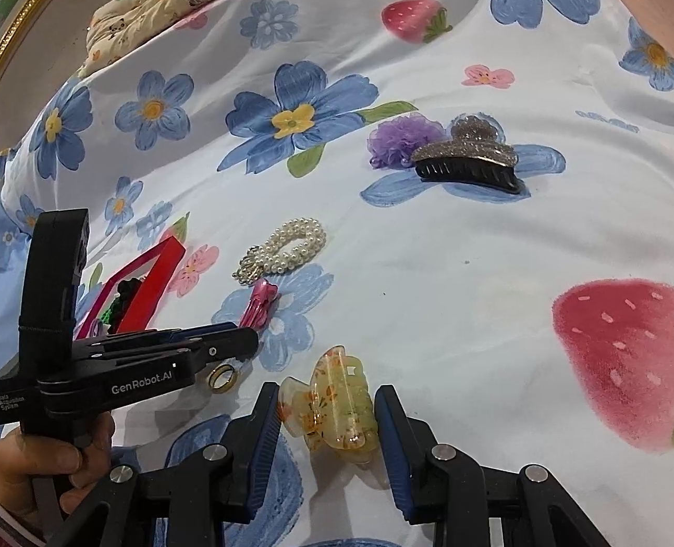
Between the point at (x=78, y=411) and the point at (x=478, y=82), which is nearer the lens? Answer: The point at (x=78, y=411)
Checking: how far is the point at (x=224, y=481) from my camera right now? Answer in metres. Roughly is fine. Answer: 0.07 m
From the camera's point of view, is the point at (x=450, y=437) more than 0.07 m away? True or false? Answer: True
Please report the distance between the lens and the point at (x=110, y=331). Answer in metres. Roughly is fine. Answer: 0.33 m
Between the point at (x=224, y=481) and the point at (x=213, y=416), how far is it? Answer in metres. Roughly is fine. Answer: 0.14 m
Depth-wise, which is further back, the point at (x=213, y=416) or the point at (x=587, y=433)? Answer: The point at (x=213, y=416)
